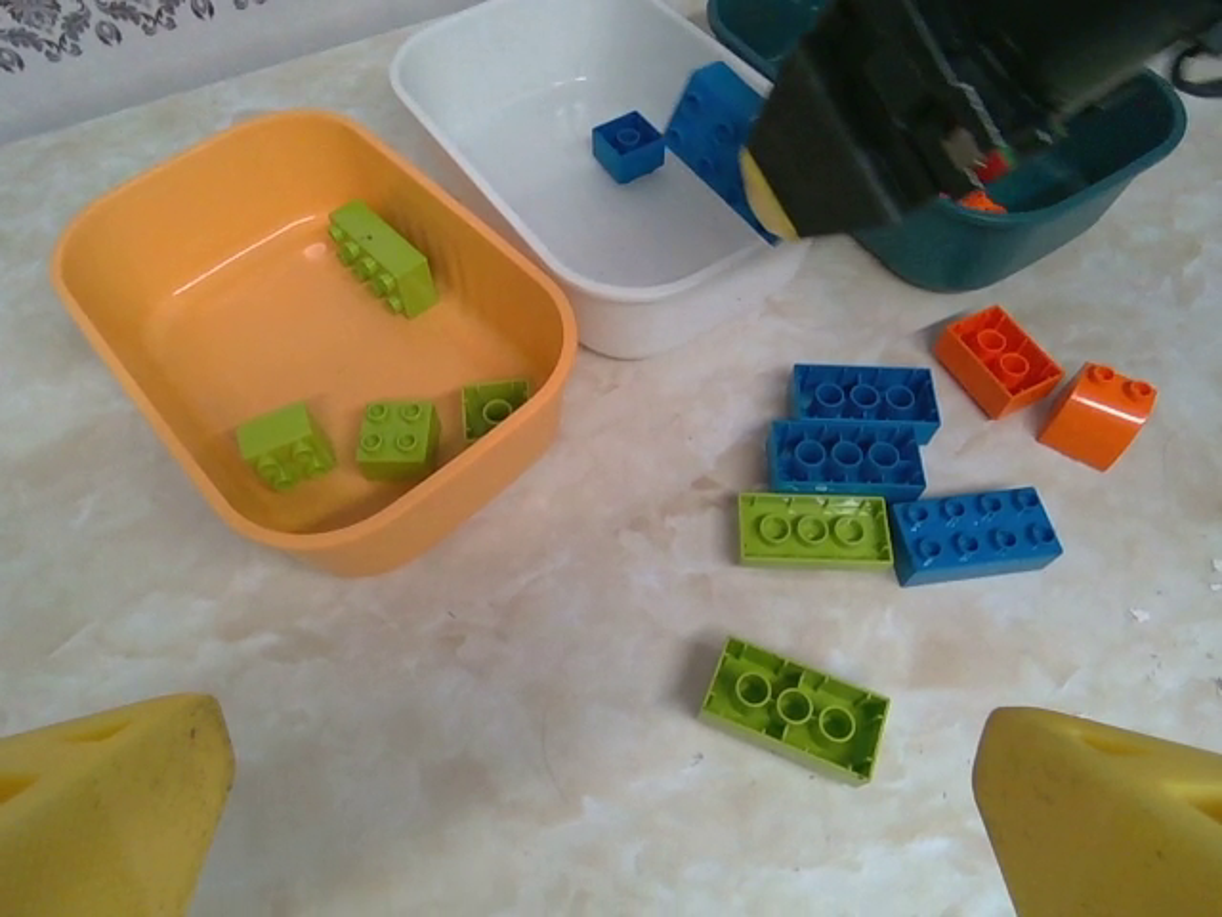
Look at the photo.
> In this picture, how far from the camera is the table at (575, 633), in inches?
12.4
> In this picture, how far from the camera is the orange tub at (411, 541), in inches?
12.2
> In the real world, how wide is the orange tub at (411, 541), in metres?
0.163
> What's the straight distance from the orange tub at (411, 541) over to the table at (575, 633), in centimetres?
7.8
